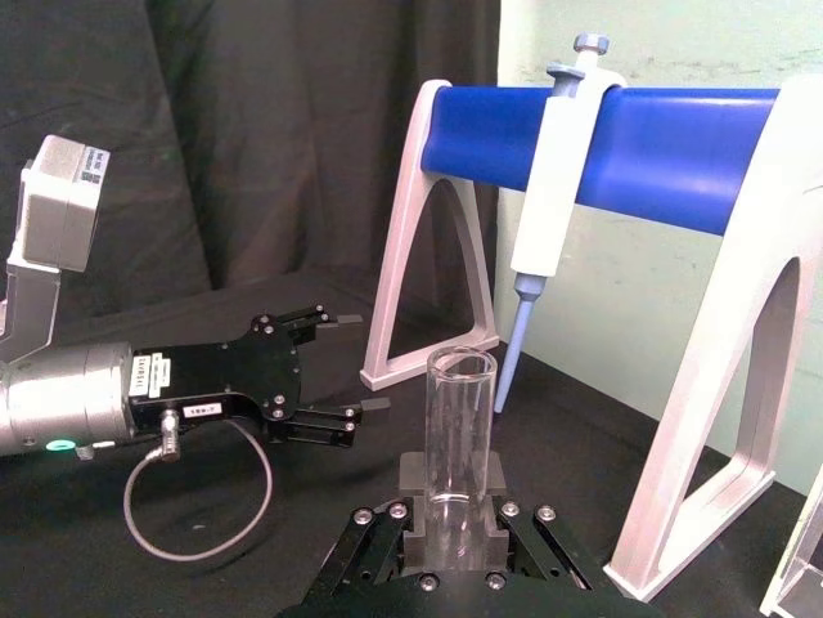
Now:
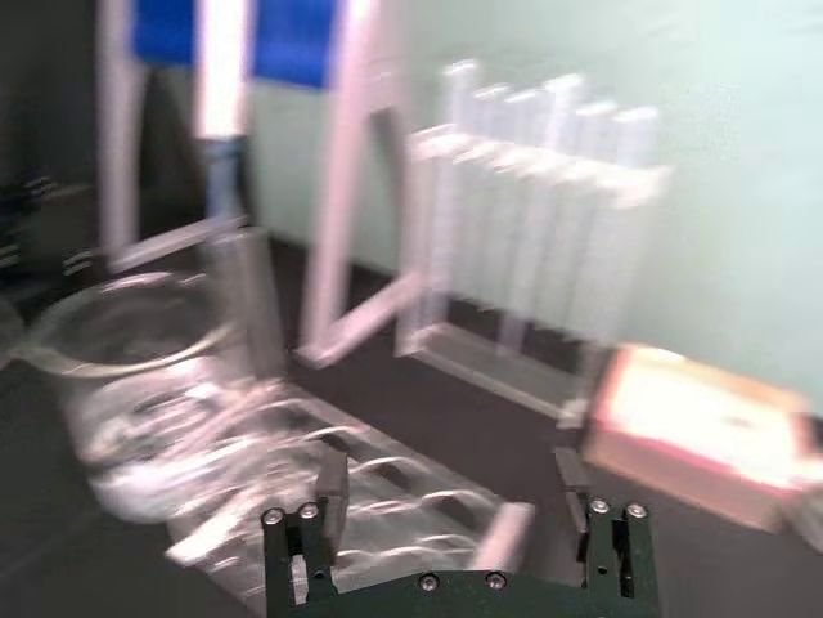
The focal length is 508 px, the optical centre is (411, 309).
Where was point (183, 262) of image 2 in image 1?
hidden
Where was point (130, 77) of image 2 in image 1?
[419, 191]
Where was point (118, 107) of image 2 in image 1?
[403, 222]
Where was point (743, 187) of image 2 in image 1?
out of view
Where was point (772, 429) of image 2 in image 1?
out of view
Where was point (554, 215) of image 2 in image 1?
out of view
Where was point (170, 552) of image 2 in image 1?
out of view
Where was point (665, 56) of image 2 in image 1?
out of view
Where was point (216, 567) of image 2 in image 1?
out of view
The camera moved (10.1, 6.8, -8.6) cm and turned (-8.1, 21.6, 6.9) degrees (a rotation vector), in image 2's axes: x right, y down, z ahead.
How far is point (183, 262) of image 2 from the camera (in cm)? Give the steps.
Same point in image 1: hidden, so can't triangulate
Depth ≈ 56.7 cm
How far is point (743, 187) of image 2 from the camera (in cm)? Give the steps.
Same point in image 1: out of view, so can't triangulate
Depth ≈ 60.6 cm
